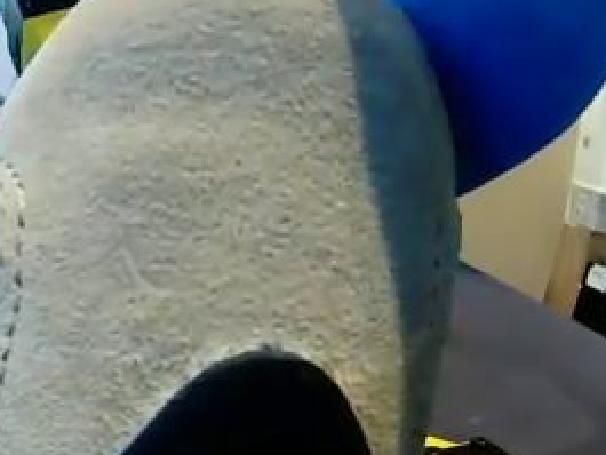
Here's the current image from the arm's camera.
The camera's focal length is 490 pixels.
lens-to-spot at pixel <76, 197> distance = 5.0 centimetres.
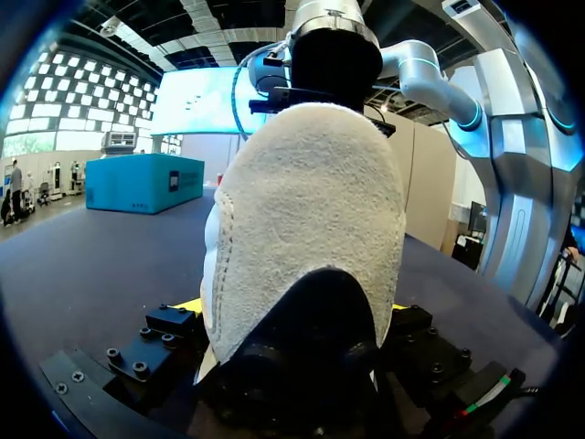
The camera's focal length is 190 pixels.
lens-to-spot at pixel <382, 170> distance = 5.6 centimetres.
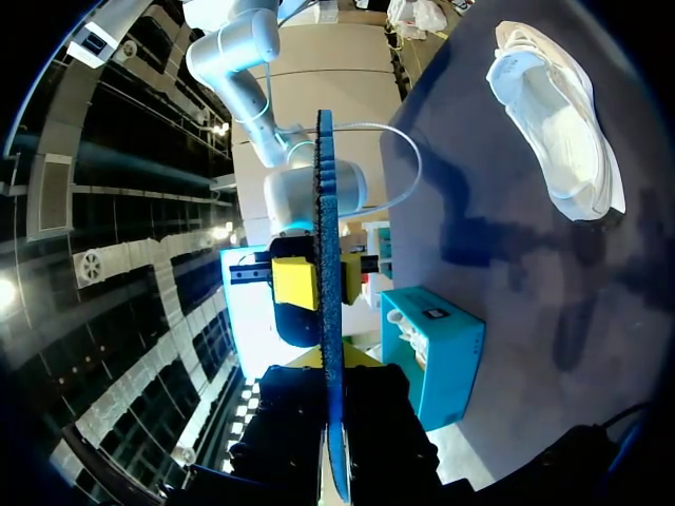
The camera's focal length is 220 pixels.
lens-to-spot at pixel <171, 234> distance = 412.4 centimetres.
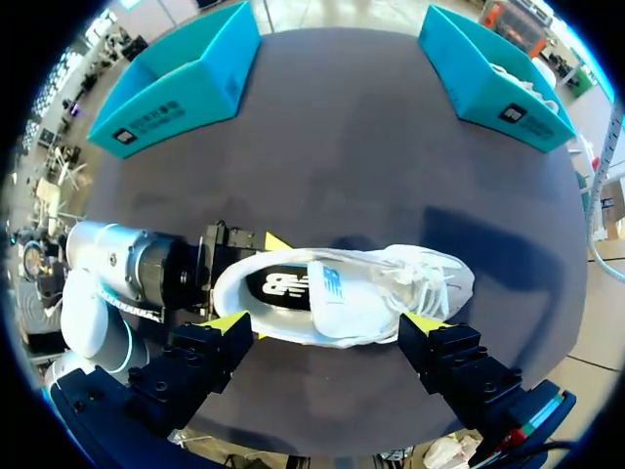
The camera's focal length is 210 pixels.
lens-to-spot at pixel <354, 210> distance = 26.7 centimetres.
